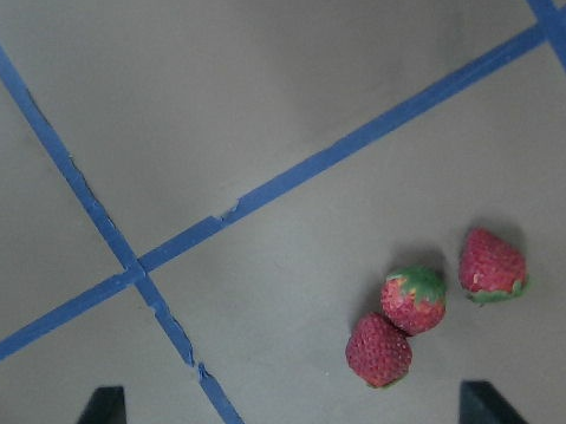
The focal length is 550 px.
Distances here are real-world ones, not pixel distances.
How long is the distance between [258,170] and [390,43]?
9.1 cm

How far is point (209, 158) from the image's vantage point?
0.285 metres

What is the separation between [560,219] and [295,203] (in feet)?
0.436

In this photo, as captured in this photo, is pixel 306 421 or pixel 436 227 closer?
pixel 436 227

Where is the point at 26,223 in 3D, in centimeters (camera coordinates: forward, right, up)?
(29.5, -14.2, -0.7)

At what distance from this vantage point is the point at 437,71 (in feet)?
0.892

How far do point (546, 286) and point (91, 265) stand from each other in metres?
0.242

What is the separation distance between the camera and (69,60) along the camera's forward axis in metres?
0.277

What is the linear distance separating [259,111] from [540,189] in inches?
5.75

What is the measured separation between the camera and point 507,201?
0.284 meters

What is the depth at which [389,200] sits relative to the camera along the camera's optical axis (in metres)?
0.286

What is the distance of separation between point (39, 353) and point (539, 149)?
29.1 centimetres

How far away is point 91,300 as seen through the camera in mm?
303

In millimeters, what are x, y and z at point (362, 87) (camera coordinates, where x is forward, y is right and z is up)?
(275, 39, 62)

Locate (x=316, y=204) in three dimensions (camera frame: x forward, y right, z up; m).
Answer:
(0.288, 0.017, 0.004)

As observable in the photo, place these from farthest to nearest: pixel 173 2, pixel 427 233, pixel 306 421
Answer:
pixel 306 421 > pixel 427 233 > pixel 173 2

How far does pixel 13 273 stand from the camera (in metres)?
0.301

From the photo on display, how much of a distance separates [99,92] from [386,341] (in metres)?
0.193

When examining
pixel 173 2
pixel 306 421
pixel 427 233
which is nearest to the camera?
pixel 173 2

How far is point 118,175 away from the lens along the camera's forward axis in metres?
0.288

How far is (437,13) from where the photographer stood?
10.49 inches

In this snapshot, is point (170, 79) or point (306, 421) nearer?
point (170, 79)
